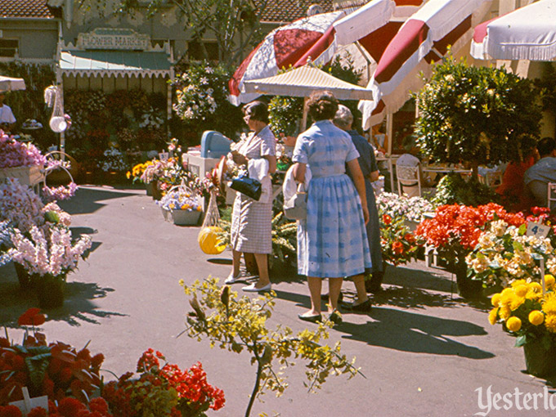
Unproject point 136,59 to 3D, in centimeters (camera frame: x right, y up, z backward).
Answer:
(-397, 420, -1963)

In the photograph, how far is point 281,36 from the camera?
13985 millimetres

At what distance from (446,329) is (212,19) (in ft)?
49.5

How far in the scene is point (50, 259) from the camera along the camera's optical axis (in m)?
6.38

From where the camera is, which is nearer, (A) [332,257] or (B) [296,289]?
(A) [332,257]

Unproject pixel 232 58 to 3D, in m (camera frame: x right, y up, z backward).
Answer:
(-1.28, 4.24, -19.74)

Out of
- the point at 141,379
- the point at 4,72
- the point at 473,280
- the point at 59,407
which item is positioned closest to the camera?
the point at 59,407

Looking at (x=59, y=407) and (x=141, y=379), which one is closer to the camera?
(x=59, y=407)

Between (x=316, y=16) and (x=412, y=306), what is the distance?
9694 mm

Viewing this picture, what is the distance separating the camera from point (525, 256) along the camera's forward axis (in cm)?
553

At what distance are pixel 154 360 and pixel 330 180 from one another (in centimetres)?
294

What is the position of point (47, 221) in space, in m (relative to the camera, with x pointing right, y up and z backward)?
(-2.47, -0.14, -7.44)

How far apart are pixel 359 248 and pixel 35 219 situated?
3.57 m

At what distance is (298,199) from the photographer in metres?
5.68

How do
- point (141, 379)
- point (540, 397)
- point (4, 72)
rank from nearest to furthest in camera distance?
1. point (141, 379)
2. point (540, 397)
3. point (4, 72)

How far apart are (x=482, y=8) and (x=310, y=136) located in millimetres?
7906

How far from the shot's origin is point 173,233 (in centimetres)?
1035

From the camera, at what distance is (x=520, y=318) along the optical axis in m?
4.66

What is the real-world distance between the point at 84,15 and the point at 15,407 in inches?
831

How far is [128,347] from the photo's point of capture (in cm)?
527

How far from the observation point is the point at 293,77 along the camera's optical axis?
906 centimetres

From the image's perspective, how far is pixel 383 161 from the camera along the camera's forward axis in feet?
42.6

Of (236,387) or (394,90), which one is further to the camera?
(394,90)
